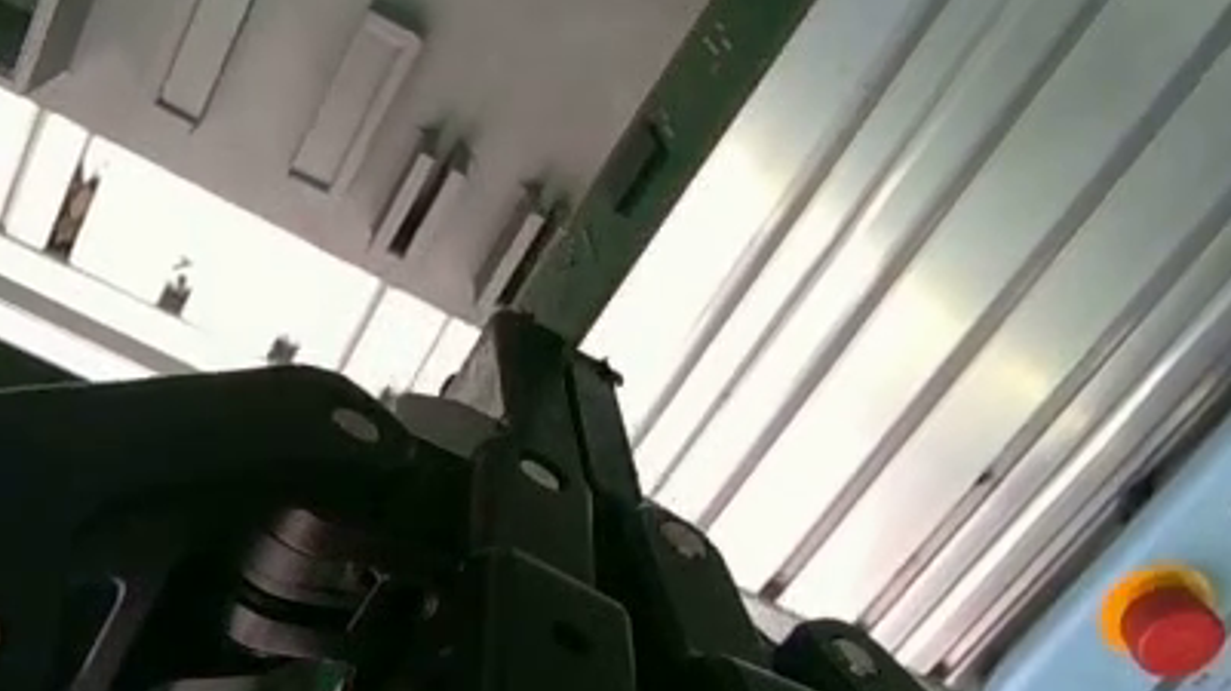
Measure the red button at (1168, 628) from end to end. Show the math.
Real size ≈ 2.9 cm
Endpoints: (1137, 597), (1204, 664)
Apparent size = √((1204 − 1137)² + (664 − 597)²) = 95 px
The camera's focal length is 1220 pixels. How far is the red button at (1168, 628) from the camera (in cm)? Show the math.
Depth = focal length × real size / apparent size = 1220 × 2.9 / 95 = 37.2 cm
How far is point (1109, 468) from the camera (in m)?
0.423
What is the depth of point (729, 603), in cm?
12.4
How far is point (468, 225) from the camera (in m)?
0.378
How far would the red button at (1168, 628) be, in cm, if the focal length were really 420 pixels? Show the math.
Depth = focal length × real size / apparent size = 420 × 2.9 / 95 = 12.8 cm
